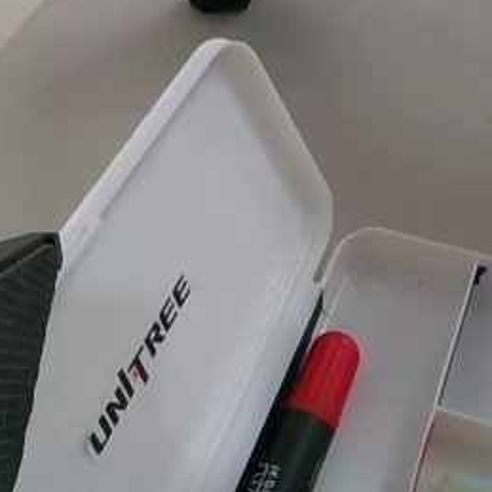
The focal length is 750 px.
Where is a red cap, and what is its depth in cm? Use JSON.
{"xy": [327, 371], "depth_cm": 23.8}
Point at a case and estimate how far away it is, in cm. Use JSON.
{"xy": [192, 285], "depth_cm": 19.6}
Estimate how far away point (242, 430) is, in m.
0.217
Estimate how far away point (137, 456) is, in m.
0.179
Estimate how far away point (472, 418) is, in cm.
22.9
